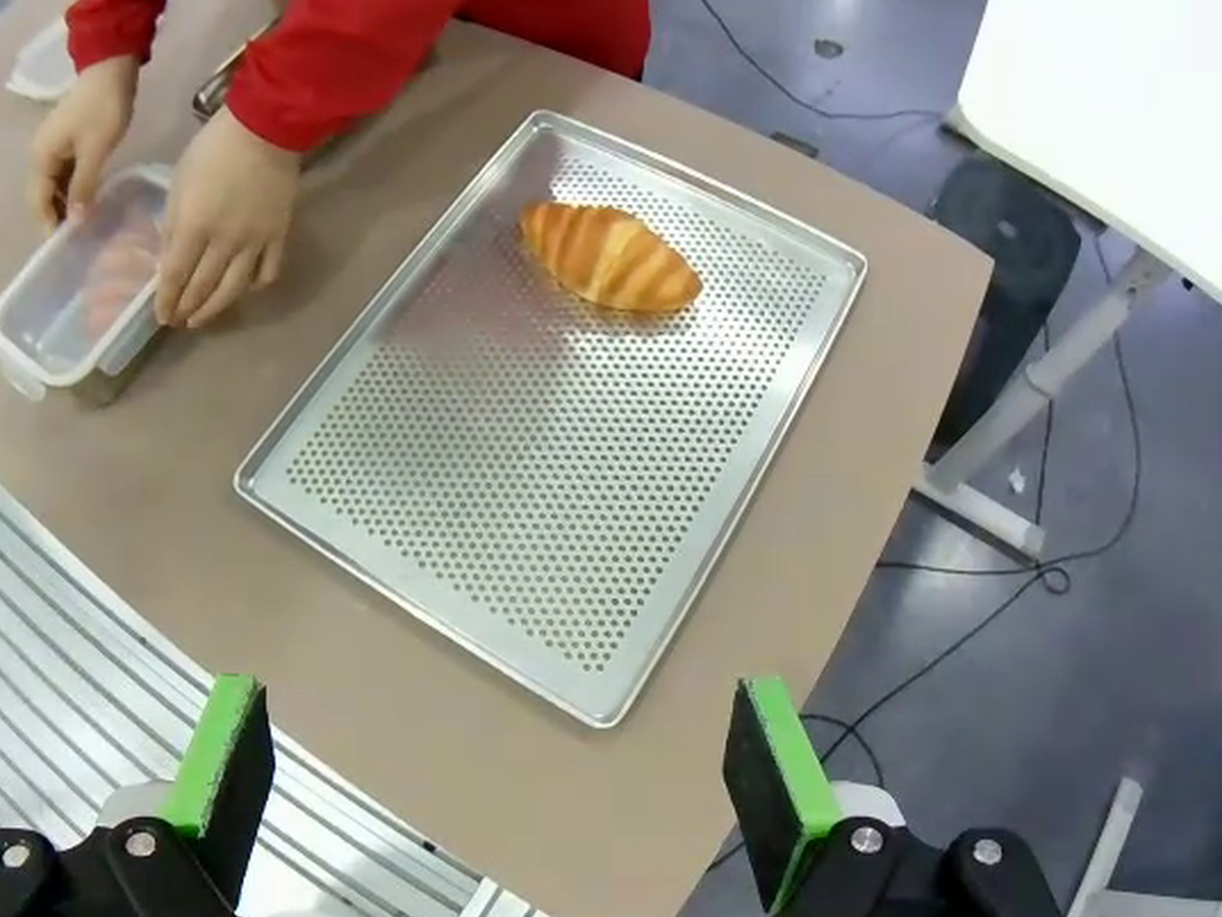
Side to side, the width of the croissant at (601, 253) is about 0.065 m.
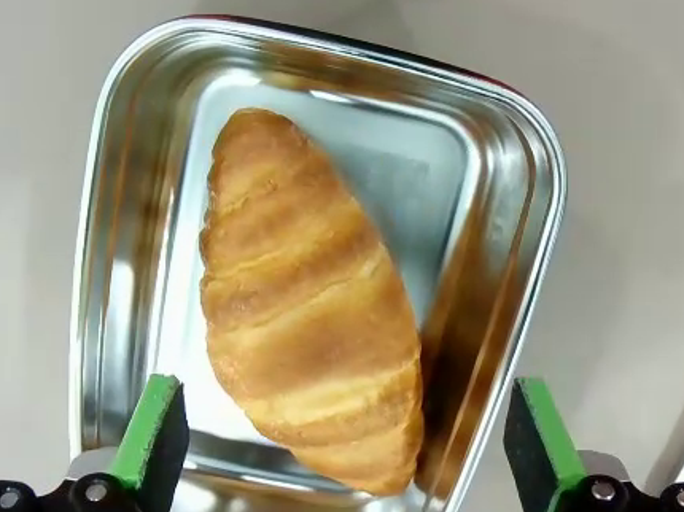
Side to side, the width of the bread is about 0.062 m.
